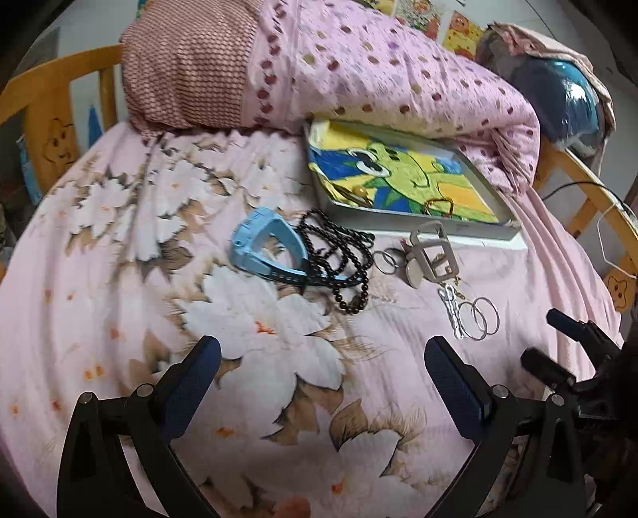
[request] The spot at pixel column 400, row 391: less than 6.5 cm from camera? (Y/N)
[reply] N
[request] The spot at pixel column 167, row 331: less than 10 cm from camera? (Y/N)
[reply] N
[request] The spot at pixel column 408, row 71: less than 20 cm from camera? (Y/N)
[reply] N
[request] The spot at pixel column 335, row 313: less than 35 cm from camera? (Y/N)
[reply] Y
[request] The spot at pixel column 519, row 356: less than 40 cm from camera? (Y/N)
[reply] Y
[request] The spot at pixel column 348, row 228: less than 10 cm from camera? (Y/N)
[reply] N
